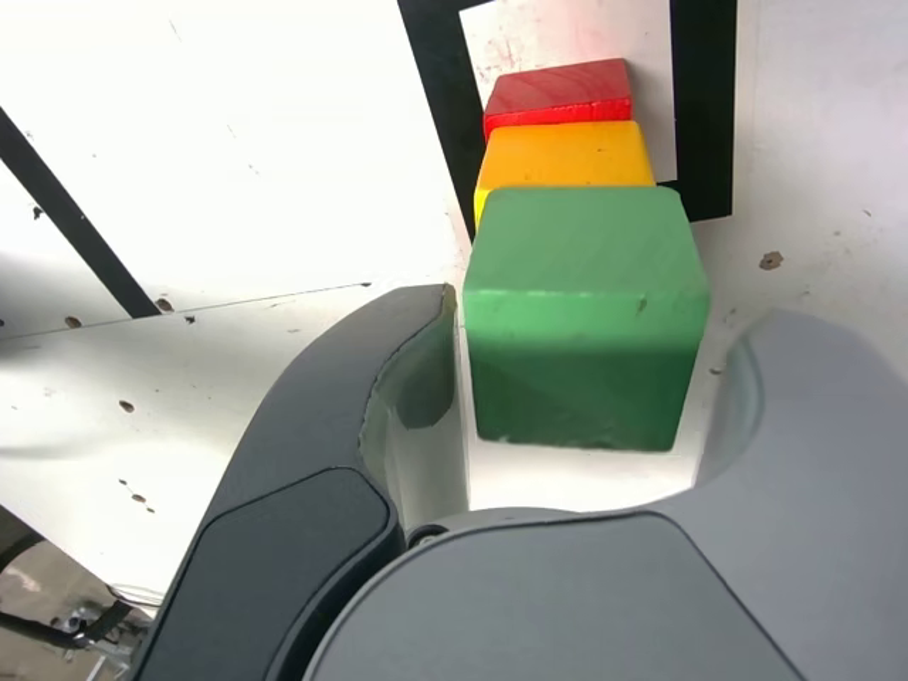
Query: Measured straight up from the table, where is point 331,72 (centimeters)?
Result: Around 0.0cm
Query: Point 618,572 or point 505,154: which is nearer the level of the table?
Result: Point 505,154
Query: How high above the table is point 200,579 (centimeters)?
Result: Around 17.0cm
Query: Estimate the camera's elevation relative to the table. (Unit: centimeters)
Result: Around 19.4cm
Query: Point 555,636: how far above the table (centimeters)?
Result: Around 17.3cm
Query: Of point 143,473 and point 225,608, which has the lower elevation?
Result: Point 143,473
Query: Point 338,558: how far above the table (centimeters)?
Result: Around 16.5cm
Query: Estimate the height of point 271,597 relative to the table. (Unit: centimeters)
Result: Around 17.1cm
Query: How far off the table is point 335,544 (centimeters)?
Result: Around 16.4cm
